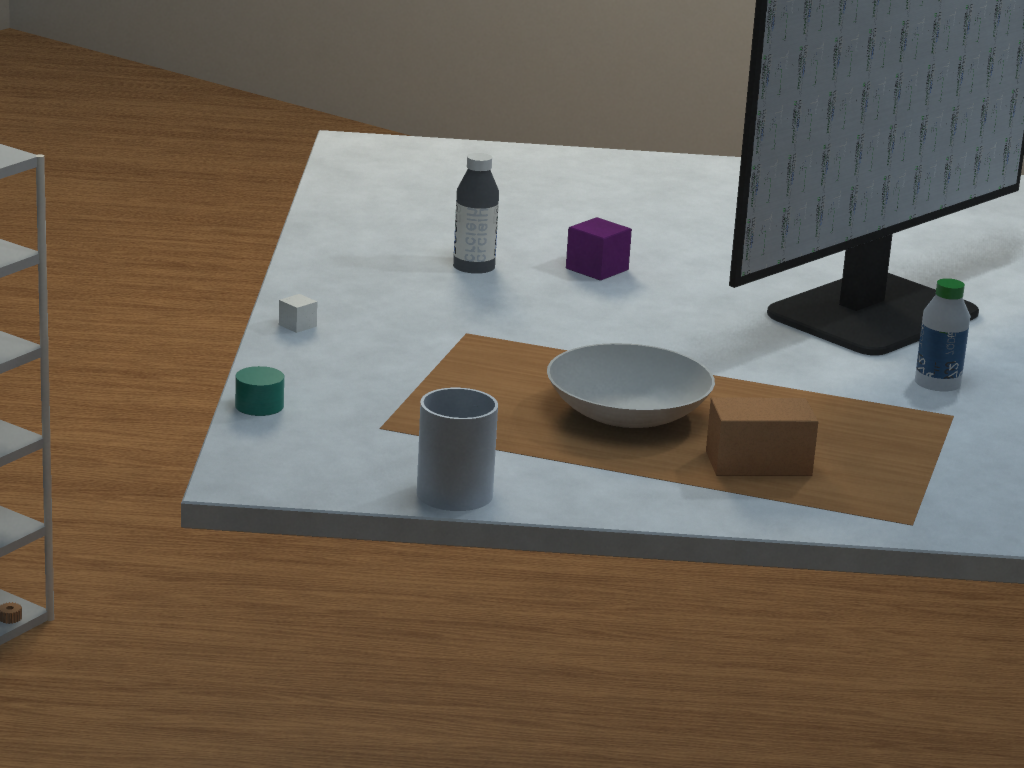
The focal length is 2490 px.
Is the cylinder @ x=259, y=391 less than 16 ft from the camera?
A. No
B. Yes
B. Yes
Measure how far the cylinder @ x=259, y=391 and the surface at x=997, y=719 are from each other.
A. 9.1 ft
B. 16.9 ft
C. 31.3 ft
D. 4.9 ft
D. 4.9 ft
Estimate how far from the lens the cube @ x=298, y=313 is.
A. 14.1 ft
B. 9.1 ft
B. 9.1 ft
